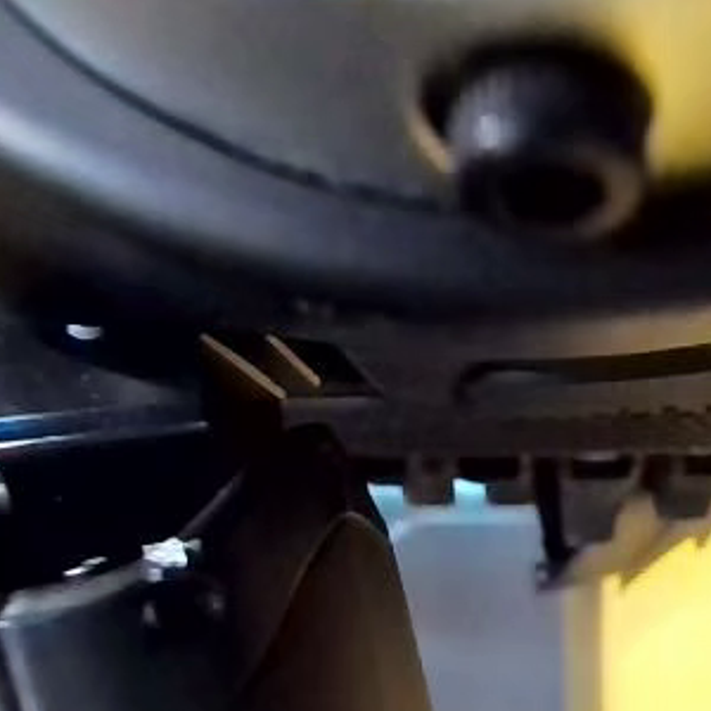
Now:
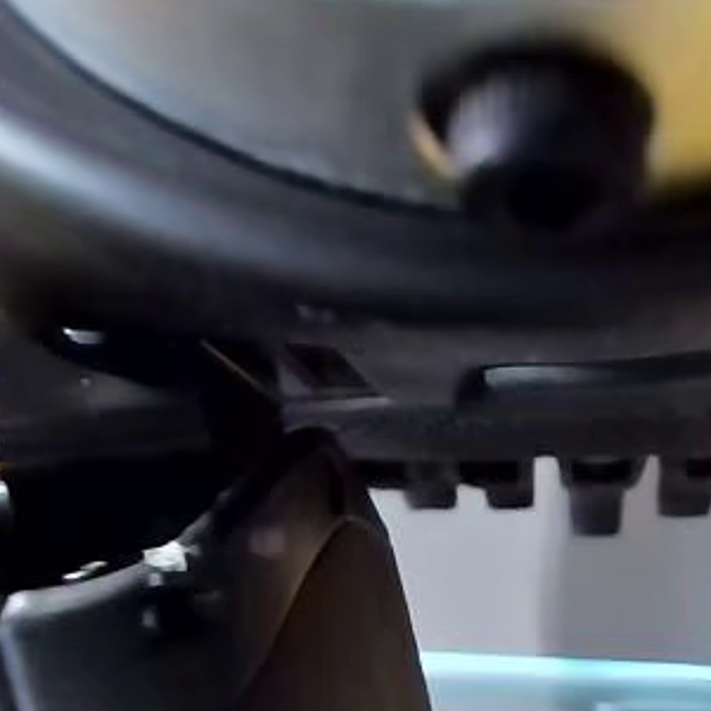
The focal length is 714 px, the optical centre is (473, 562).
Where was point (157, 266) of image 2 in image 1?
on the gripper
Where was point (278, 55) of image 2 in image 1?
moved
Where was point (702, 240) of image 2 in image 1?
on the gripper
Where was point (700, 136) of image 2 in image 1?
moved
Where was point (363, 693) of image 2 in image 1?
on the gripper
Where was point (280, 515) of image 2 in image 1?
on the gripper
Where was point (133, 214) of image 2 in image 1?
moved
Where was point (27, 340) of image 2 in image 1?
on the gripper
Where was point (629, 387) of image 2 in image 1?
on the gripper
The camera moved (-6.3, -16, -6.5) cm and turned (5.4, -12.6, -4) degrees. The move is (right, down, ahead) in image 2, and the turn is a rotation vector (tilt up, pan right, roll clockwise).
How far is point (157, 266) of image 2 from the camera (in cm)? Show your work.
Match in image 1: it moves with the camera, so can't triangulate
Depth ≈ 5.4 cm
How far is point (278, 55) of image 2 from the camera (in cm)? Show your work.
Match in image 1: it moved, so can't triangulate
Depth ≈ 4.6 cm
